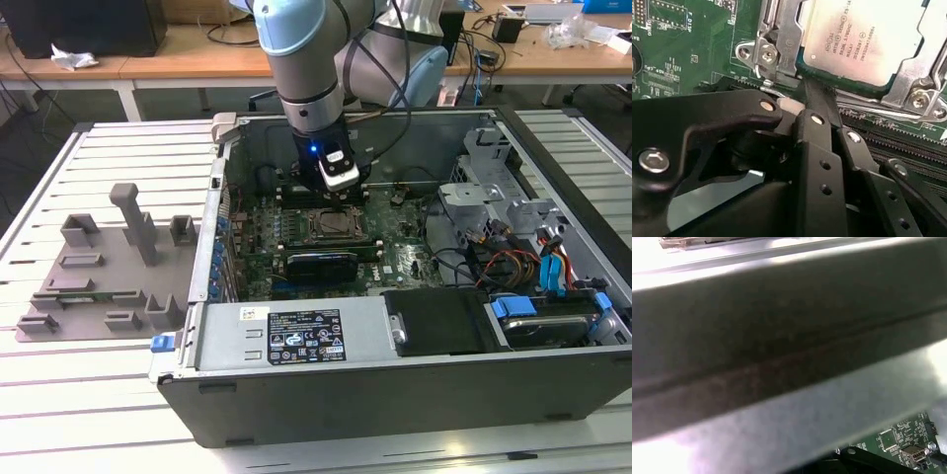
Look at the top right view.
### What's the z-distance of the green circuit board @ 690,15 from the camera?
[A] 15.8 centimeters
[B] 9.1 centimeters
[A] 15.8 centimeters

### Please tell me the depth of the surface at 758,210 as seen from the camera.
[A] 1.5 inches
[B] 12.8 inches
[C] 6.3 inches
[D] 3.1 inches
[D] 3.1 inches

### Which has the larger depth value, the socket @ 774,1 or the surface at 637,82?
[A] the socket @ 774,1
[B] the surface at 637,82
[B] the surface at 637,82

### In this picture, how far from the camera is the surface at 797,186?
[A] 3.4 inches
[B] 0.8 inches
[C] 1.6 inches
[A] 3.4 inches

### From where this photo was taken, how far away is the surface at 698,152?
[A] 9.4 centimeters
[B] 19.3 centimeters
[A] 9.4 centimeters

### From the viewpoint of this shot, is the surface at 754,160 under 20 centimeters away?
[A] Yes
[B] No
[A] Yes

